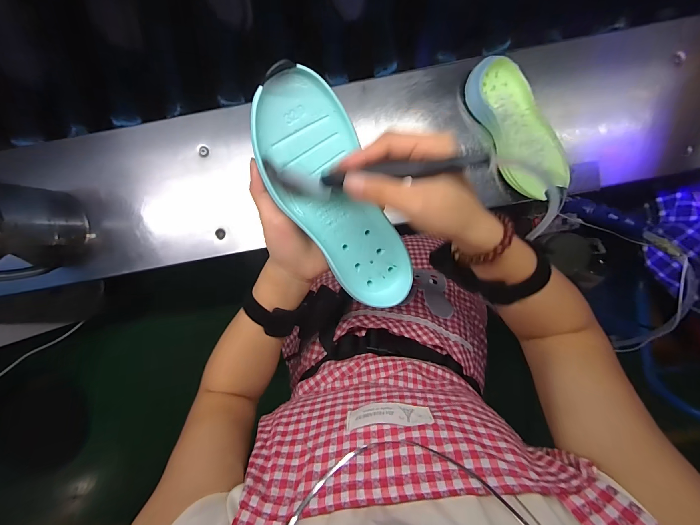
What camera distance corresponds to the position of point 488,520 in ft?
0.58

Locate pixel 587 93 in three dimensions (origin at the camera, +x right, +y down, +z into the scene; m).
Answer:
(0.396, -0.282, 0.521)

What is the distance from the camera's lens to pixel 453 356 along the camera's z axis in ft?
1.31

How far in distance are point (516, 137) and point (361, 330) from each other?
0.39 m

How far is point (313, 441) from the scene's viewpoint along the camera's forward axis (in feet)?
0.78

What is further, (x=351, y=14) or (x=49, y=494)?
(x=49, y=494)

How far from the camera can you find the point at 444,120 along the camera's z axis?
51.3cm

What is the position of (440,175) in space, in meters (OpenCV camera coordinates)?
(0.063, -0.060, 0.217)

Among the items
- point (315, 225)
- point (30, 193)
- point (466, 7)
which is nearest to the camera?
point (315, 225)

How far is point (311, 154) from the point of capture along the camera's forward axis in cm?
27.1

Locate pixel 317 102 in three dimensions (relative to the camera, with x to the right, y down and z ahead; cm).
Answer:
(-2.6, -12.9, 25.4)

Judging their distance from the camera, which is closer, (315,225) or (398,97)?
(315,225)

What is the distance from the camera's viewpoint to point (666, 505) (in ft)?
0.56

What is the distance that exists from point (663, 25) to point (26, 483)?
2.67 metres

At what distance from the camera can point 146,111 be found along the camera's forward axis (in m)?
0.57

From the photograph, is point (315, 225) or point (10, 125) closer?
point (315, 225)

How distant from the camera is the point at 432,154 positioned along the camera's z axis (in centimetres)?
21.3

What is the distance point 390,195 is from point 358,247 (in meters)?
0.09

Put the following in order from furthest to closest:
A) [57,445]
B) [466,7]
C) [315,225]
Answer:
[57,445] > [466,7] > [315,225]

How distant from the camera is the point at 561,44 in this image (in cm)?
51.7

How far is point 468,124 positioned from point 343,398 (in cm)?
46.3

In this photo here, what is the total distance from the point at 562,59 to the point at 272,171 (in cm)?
55.6

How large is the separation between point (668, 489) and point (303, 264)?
0.29 m
